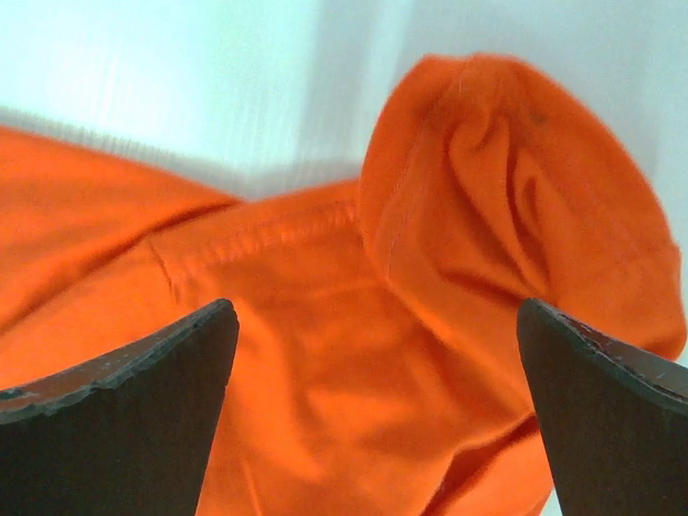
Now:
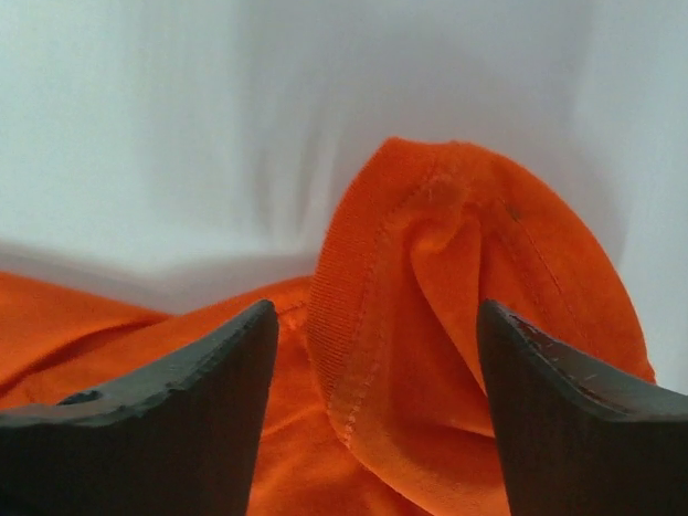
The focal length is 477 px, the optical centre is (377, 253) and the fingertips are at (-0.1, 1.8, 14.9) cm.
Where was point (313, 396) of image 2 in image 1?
[361, 271]
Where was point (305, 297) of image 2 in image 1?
[357, 195]
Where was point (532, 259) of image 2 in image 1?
[555, 153]
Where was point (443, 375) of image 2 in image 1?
[481, 251]
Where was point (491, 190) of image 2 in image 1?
[515, 95]
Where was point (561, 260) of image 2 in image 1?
[582, 154]
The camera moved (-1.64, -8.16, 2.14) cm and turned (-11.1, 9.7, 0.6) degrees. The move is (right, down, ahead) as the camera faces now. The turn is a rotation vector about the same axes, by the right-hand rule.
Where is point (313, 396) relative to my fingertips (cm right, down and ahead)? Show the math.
Match in image 1: (361, 271)
Lens distortion: small
With the camera's turn undone = (361, 271) rotated by (11.1, -9.7, -0.6) degrees = (278, 178)
Disparity in y = 178 - 396 = -218 px
Pixels from centre = 178 - 253 = -75 px
Depth = (focal length * move down - pixels from centre * move ahead) / disparity = (477 * (-8.16) - (-75) * 2.14) / (-218) = (-3892.32 - (-160.5)) / (-218) = -3731.82 / (-218) = 17.1 cm
Right of the camera = (x - centre x) * depth / focal length = (313 - 377) * 17.1 / 477 = -2.3 cm
Down from the camera = (y - centre y) * depth / focal length = (396 - 253) * 17.1 / 477 = 5.1 cm
Offset = (right, down, depth) - fingertips = (-2.3, 5.1, 17.1) - (-0.1, 1.8, 14.9) = (-2.2, 3.3, 2.2) cm
Is that point where the fingertips would close? no
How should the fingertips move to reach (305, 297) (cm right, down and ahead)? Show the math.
Match in image 1: (357, 195)
Lens distortion: small
With the camera's turn undone = (357, 195) rotated by (11.1, -9.7, -0.6) degrees = (271, 96)
Disparity in y = 96 - 297 = -201 px
Pixels from centre = 96 - 253 = -157 px
Depth = (focal length * move down - pixels from centre * move ahead) / disparity = (477 * (-8.16) - (-157) * 2.14) / (-201) = (-3892.32 - (-335.98)) / (-201) = -3556.34 / (-201) = 17.7 cm
Right of the camera = (x - centre x) * depth / focal length = (305 - 377) * 17.7 / 477 = -2.7 cm
Down from the camera = (y - centre y) * depth / focal length = (297 - 253) * 17.7 / 477 = 1.6 cm
Offset = (right, down, depth) - fingertips = (-2.7, 1.6, 17.7) - (-0.1, 1.8, 14.9) = (-2.6, -0.2, 2.8) cm
Is that point where the fingertips would close? no
